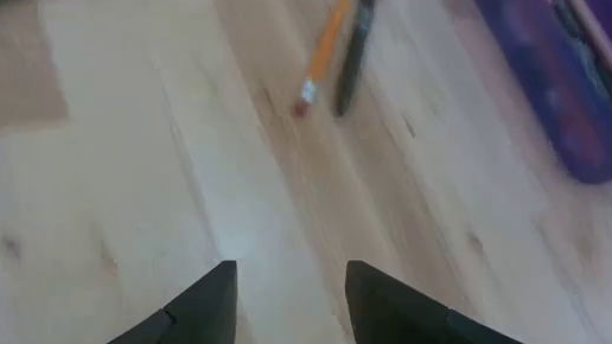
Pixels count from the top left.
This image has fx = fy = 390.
in the cam frame, jaws up or down toward the pencil at (325, 52) -> Shift up, then it points at the pencil at (325, 52).
What's the approach-axis offset to the pencil at (325, 52) from the fingertips (mm)? -> Approximately 148 mm.
Looking at the gripper, is the pencil at (325, 52) off to its left or its right? -> That's right.
